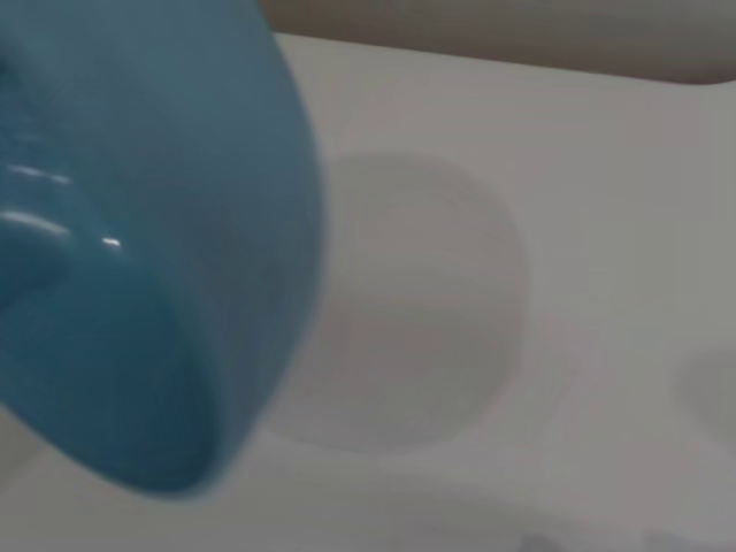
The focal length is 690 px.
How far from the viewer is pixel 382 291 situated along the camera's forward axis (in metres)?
0.315

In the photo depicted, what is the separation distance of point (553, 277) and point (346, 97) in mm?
151

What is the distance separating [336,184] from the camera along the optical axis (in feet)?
1.140

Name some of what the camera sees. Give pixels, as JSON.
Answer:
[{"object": "tilted bowl", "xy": [150, 253]}]

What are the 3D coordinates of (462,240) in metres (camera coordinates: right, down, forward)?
(0.040, -0.017, 0.321)

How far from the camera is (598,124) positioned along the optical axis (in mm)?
341

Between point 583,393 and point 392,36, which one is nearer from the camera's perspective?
point 583,393

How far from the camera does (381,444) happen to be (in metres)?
0.282

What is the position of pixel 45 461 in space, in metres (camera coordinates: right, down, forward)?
(-0.141, 0.079, 0.301)

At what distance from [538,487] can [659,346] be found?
76 mm

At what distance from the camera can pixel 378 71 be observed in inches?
14.93

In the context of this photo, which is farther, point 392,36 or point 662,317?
point 392,36

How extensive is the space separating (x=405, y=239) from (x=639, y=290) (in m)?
0.105

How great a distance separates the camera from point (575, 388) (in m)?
0.281

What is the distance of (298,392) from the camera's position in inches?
11.75

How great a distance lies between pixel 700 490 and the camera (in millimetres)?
256

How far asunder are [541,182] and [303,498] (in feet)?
0.585
